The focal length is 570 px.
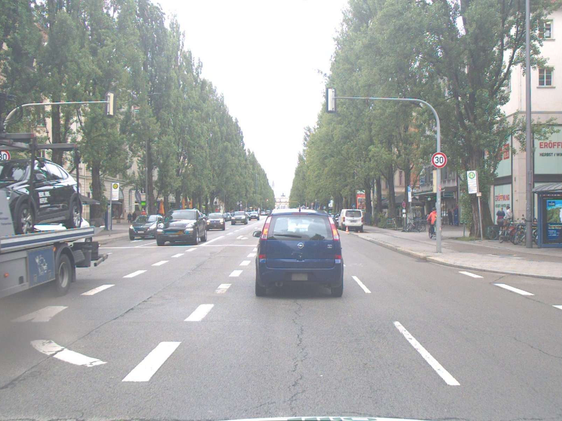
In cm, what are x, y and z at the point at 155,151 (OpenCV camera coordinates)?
(-1504, -674, 6852)

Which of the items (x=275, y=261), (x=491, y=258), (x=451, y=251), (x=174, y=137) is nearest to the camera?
(x=275, y=261)

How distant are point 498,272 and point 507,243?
39.1ft

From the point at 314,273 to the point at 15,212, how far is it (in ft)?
16.1

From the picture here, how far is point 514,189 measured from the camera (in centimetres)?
4267

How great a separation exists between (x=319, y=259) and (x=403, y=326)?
2.44m

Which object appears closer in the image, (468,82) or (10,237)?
(10,237)

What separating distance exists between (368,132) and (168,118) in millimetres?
28166

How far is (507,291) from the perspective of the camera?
11.4 metres

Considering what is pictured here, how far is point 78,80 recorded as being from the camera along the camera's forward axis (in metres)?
40.1

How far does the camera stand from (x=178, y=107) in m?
78.3

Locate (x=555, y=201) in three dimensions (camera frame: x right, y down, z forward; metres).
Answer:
(11.72, -0.37, 23.82)

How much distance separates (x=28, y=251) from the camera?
982 centimetres

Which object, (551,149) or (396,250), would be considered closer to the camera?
(396,250)

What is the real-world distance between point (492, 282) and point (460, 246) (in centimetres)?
1256

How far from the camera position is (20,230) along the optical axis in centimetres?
911

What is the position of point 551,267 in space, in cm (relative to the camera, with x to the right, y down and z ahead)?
(777, 158, 1604)

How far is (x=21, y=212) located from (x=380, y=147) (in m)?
41.4

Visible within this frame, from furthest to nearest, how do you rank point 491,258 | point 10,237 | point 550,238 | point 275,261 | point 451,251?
1. point 550,238
2. point 451,251
3. point 491,258
4. point 275,261
5. point 10,237

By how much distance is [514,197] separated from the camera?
140 ft

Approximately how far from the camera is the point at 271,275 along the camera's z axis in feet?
32.8

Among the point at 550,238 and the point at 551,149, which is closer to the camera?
the point at 550,238

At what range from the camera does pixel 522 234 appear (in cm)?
2572
